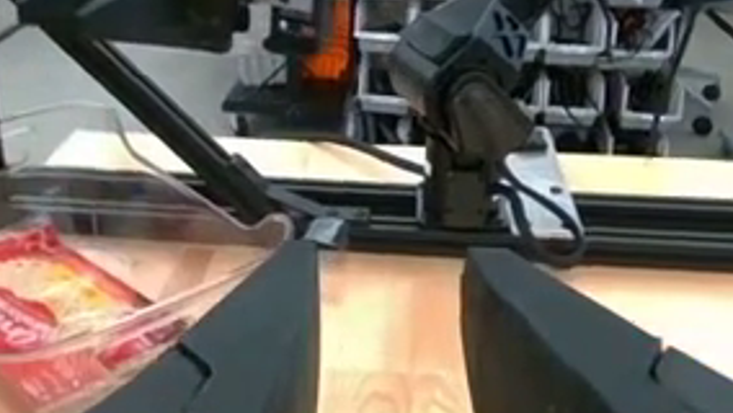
From the camera, how far is the surface at 40,176? Tell me briefly.
Answer:
Depth: 0.604 meters.
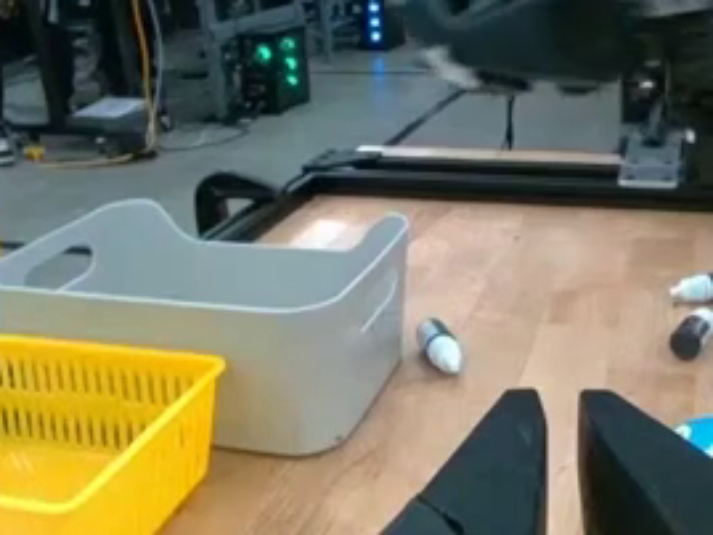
From the camera, how far is the surface at 597,531? Tell me briefly.
Answer:
Depth: 0.090 meters.
